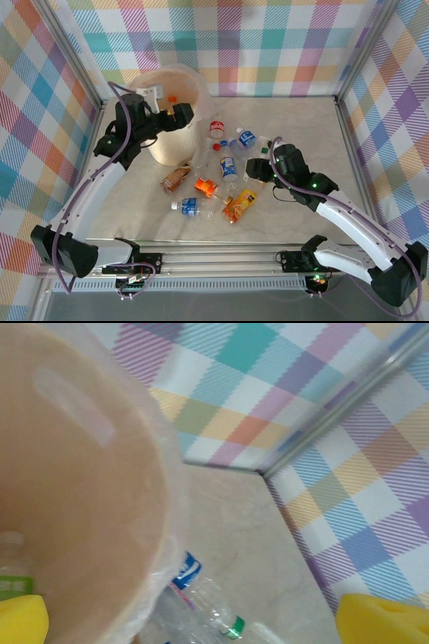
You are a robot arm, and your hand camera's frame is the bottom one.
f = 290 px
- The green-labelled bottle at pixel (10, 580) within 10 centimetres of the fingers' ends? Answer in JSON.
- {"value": false}
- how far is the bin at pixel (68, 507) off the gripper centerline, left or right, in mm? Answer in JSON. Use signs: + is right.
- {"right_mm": -124}
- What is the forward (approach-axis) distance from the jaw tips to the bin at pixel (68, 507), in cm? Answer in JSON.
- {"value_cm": 19.5}
